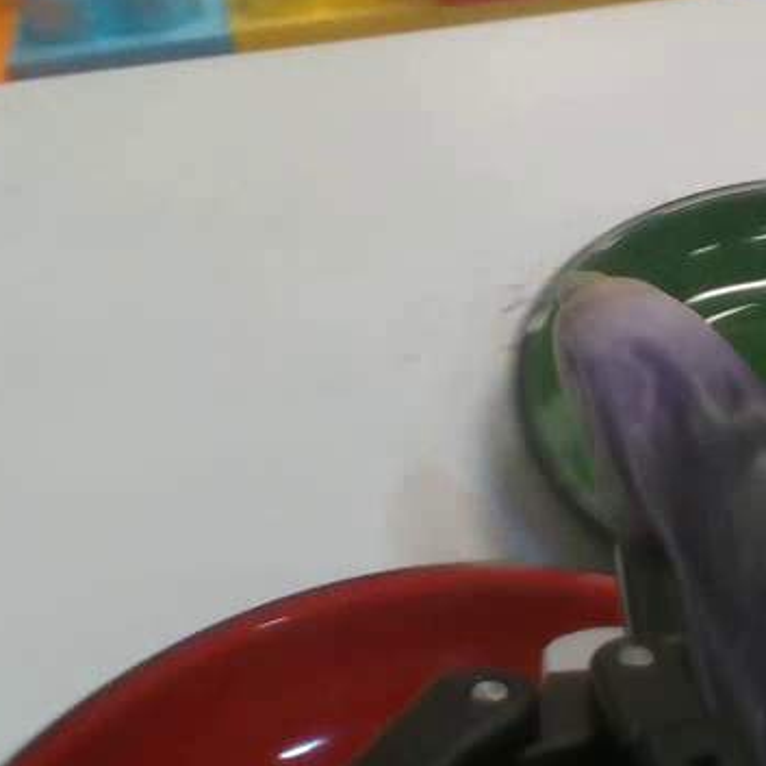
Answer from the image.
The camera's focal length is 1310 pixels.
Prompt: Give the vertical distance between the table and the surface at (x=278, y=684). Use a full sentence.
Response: Relative to the table, the height of the surface at (x=278, y=684) is 0.032 m.

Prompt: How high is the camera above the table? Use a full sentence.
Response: The lens's height over the table is 0.285 m.

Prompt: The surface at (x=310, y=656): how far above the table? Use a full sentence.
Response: The surface at (x=310, y=656) is 0.034 m above the table.

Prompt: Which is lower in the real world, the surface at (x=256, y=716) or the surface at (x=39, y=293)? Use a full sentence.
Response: The one that's lower is the surface at (x=39, y=293).

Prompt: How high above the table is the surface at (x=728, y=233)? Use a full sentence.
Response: Relative to the table, the height of the surface at (x=728, y=233) is 0.023 m.

